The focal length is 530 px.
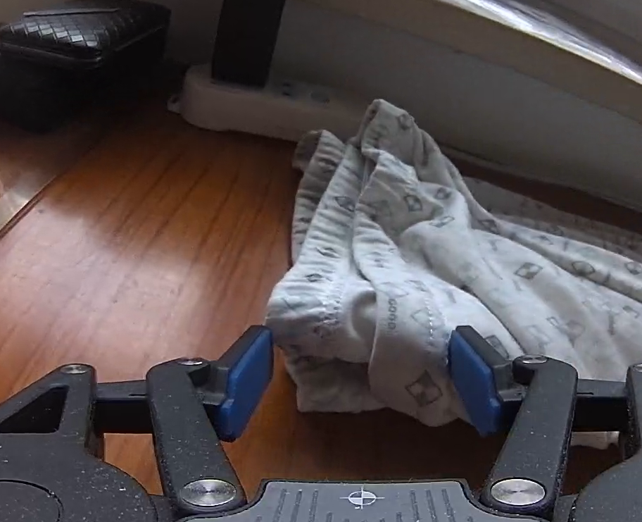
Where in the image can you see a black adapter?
[250, 27]

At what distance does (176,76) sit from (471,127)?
207 mm

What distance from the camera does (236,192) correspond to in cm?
26.1

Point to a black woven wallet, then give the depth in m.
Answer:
(84, 30), 0.244 m

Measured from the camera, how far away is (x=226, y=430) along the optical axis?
0.318 ft

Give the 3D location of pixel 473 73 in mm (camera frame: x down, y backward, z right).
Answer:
(-123, -324, 100)

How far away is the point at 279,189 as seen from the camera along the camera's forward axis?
0.272m

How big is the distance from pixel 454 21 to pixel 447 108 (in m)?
0.065

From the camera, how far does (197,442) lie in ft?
0.251

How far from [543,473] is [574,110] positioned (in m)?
0.332

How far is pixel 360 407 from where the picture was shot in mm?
156

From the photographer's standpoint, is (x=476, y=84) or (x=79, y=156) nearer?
(x=79, y=156)

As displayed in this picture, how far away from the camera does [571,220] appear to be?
30.6 centimetres

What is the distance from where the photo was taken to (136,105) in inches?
11.90

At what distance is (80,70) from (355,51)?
0.175 m

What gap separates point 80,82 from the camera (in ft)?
0.814

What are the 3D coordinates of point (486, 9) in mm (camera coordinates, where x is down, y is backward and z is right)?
(-155, -291, 102)

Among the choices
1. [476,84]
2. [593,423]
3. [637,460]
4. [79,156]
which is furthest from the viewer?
[476,84]

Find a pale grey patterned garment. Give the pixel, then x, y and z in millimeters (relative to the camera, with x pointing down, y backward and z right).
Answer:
[422, 264], at (1, -192, 37)

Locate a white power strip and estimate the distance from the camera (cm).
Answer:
(267, 97), 30.1 cm

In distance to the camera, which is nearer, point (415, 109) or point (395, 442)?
point (395, 442)
